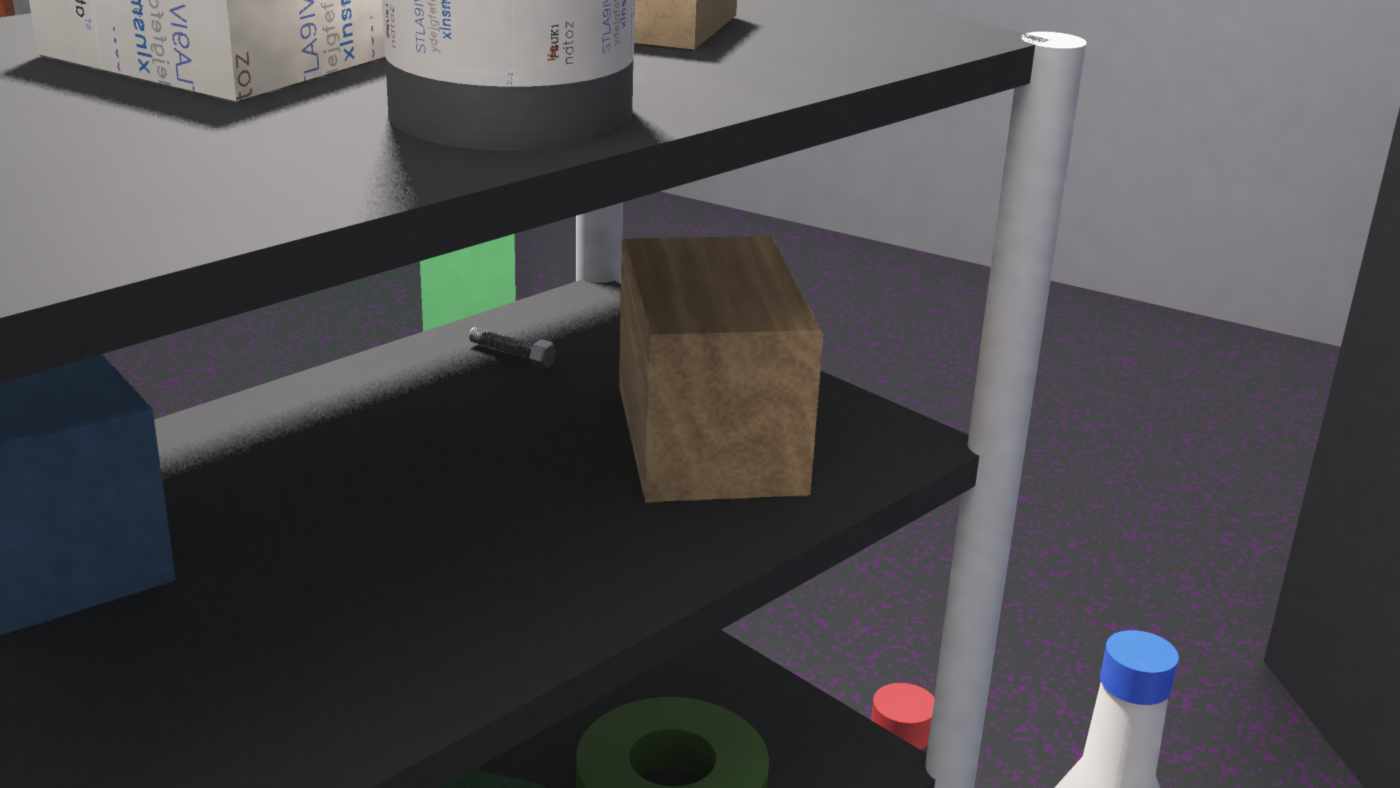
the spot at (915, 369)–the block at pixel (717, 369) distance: 281.5 centimetres
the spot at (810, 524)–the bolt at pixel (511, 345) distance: 15.4 centimetres
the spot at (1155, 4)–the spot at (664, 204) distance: 135.1 centimetres
